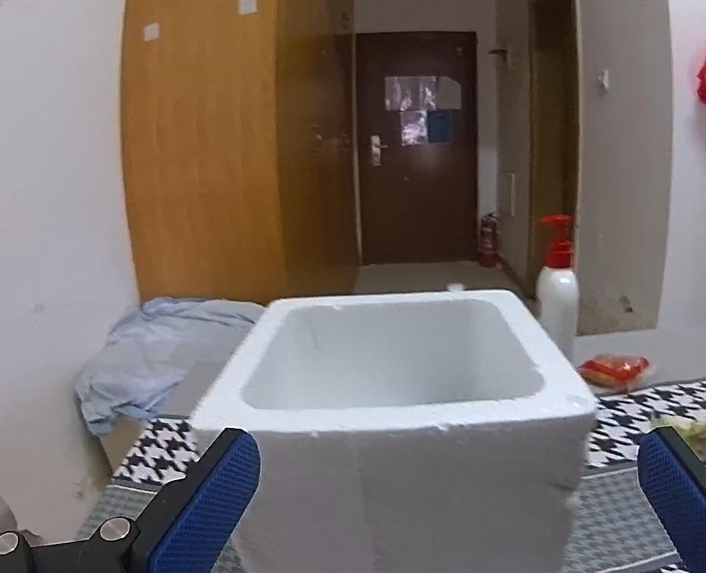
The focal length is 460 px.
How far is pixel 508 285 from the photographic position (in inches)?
126.88

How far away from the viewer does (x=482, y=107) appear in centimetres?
357.6

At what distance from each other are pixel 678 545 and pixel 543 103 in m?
2.934

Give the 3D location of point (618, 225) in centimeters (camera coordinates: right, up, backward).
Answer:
(104.7, 25.6, -160.0)

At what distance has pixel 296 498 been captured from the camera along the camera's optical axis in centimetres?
18.8

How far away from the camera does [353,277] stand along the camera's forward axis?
3510mm

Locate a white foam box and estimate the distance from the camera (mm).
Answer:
[404,448], 176 mm

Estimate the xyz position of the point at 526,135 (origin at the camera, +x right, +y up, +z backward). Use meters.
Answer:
(1.113, 1.021, -2.769)

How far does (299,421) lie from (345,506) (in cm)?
4.5

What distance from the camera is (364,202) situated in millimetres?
3908

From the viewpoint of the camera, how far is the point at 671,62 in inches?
42.46

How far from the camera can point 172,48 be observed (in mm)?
1318

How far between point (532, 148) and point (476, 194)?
1.158 m

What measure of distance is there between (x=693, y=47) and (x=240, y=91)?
1483 mm

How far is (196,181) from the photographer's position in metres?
1.445

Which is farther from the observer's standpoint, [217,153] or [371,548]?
[217,153]

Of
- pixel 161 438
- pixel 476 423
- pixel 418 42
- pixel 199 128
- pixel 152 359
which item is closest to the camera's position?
pixel 476 423

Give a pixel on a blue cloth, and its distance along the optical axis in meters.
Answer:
(161, 352), 1.256 meters

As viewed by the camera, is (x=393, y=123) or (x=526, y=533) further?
(x=393, y=123)
